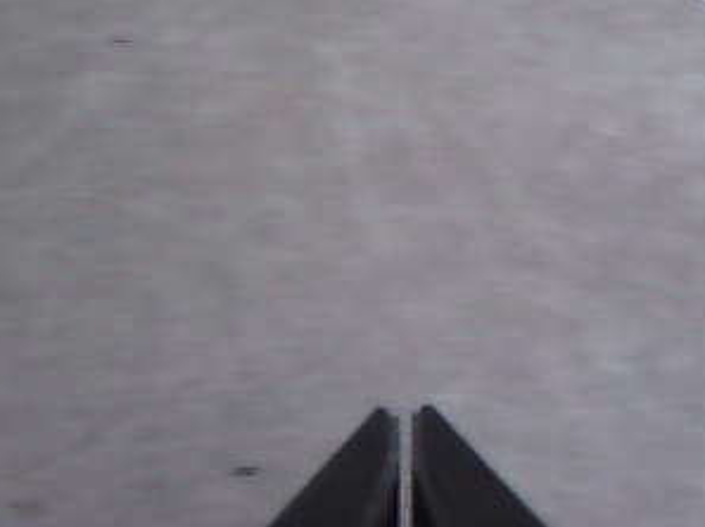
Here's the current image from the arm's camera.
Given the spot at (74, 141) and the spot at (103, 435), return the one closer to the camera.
The spot at (103, 435).
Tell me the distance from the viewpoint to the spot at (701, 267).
41.0 cm.
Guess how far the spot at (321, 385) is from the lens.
31.8 cm.
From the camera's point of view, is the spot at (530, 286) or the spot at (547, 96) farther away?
The spot at (547, 96).
